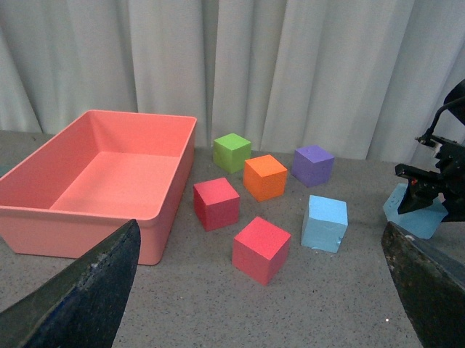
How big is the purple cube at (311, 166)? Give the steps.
True size ≈ 9.5 cm
Edges: (308, 187), (316, 145)
Apparent size = √((316 − 308)² + (187 − 145)²) = 43 px
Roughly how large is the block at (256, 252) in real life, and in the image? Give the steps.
True size ≈ 7.9 cm
Edges: (244, 272), (275, 226)
Apparent size = √((275 − 244)² + (272 − 226)²) = 55 px
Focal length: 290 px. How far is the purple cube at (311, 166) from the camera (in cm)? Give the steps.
Distance = focal length × true size ÷ apparent size = 290 × 9.5 ÷ 43 = 64.1 cm
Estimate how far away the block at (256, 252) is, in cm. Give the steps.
Distance = focal length × true size ÷ apparent size = 290 × 7.9 ÷ 55 = 41.7 cm
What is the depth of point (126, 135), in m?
0.656
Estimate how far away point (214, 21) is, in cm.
59.1
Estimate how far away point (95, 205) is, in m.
0.524
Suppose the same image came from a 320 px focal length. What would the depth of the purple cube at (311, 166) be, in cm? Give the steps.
Distance = focal length × true size ÷ apparent size = 320 × 9.5 ÷ 43 = 70.7 cm
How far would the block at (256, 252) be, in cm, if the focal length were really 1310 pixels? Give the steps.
Distance = focal length × true size ÷ apparent size = 1310 × 7.9 ÷ 55 = 188.2 cm
